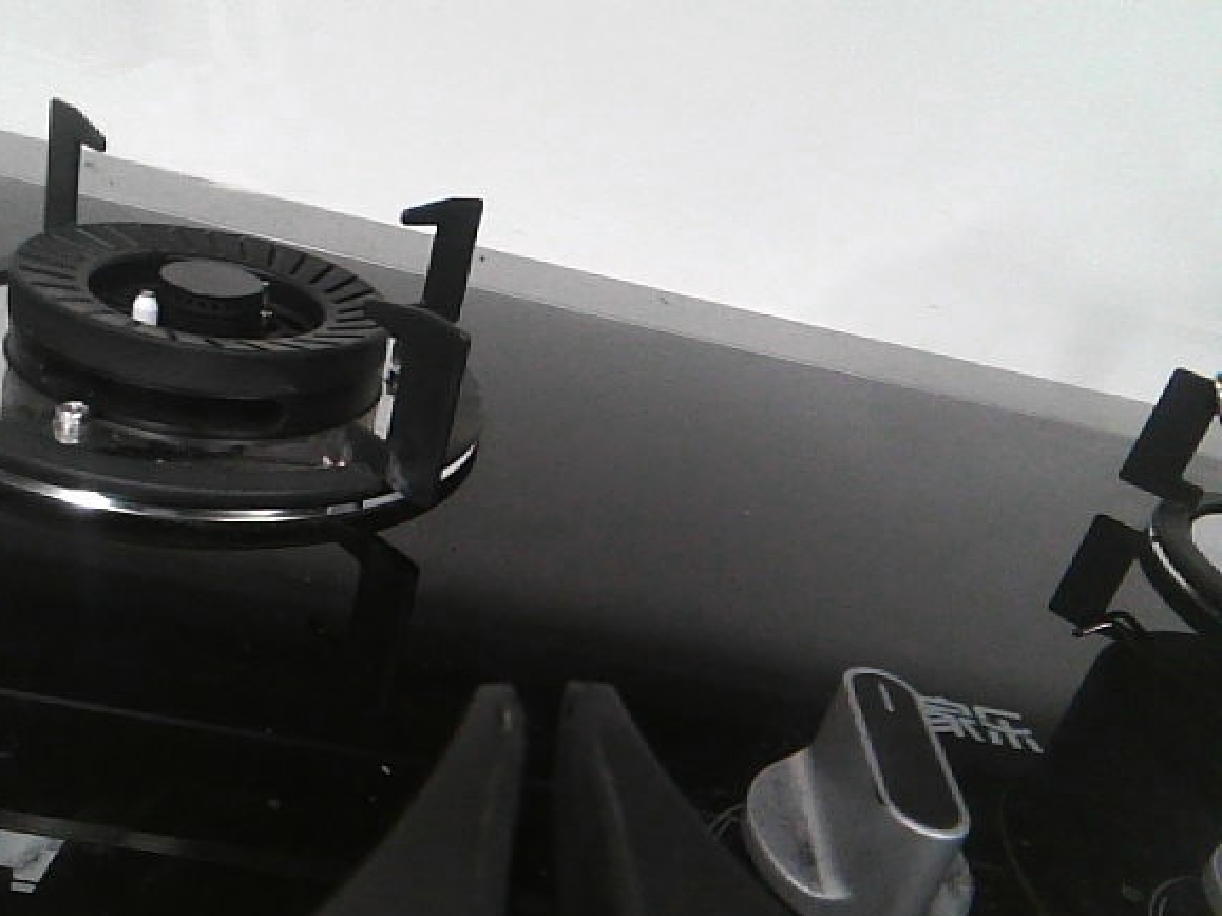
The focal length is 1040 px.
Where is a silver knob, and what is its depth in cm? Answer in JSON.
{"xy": [874, 813], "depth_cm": 17.0}
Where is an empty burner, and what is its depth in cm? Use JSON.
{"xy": [191, 359], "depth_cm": 27.7}
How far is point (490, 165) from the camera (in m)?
0.572
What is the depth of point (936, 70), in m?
0.551
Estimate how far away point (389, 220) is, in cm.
58.4
